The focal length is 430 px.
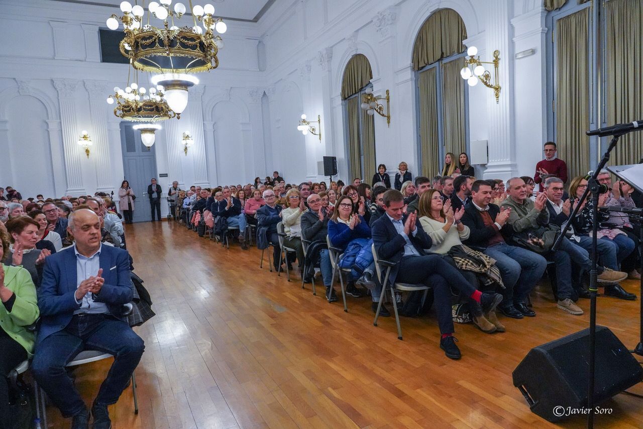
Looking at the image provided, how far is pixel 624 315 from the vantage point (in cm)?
364

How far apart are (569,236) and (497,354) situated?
1.91 meters

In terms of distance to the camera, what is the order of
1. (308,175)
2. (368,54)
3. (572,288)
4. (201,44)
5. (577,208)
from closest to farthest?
1. (577,208)
2. (572,288)
3. (201,44)
4. (368,54)
5. (308,175)

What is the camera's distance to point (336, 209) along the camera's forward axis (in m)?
4.48

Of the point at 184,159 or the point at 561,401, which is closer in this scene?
the point at 561,401

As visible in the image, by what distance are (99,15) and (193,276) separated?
40.6 ft

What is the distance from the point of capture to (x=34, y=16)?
534 inches

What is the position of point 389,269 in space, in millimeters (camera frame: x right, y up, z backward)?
(557, -455, -3510)

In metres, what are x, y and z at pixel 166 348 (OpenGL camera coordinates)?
(-1.29, -1.12, -3.56)

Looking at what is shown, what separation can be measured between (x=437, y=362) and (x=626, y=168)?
66.1 inches

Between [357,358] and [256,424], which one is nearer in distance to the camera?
[256,424]

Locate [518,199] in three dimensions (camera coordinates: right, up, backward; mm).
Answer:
(1945, 149, -4203)

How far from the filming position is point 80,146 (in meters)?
14.4

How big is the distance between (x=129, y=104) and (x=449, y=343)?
9028 millimetres

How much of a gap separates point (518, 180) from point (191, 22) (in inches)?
574

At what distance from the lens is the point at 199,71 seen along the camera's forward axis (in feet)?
19.5

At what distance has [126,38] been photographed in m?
5.54

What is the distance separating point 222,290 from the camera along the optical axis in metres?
5.29

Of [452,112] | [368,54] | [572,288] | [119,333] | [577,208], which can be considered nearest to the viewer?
[577,208]

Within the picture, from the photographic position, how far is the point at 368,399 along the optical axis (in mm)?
2566

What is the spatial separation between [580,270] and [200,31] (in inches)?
213

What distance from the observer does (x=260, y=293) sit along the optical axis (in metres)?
5.03

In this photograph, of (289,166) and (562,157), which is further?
(289,166)
